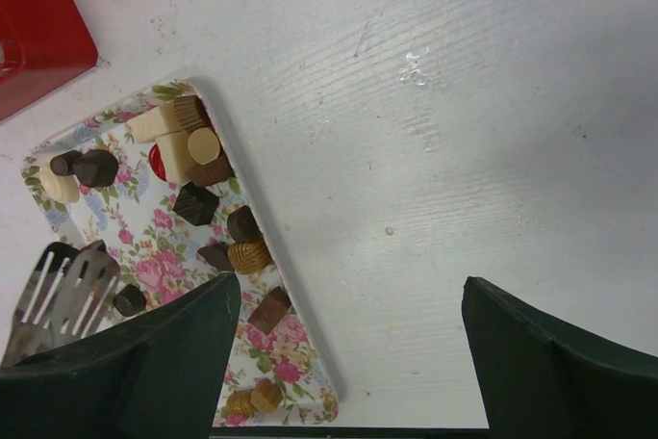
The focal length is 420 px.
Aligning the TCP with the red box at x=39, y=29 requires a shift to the left.
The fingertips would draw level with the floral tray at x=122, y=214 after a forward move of 6.2 in.
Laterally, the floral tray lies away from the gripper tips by 7.8 in to the left.
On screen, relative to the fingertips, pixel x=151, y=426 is lower.
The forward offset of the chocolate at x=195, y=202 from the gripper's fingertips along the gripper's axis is 5.2 in.
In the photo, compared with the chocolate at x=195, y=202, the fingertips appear lower.
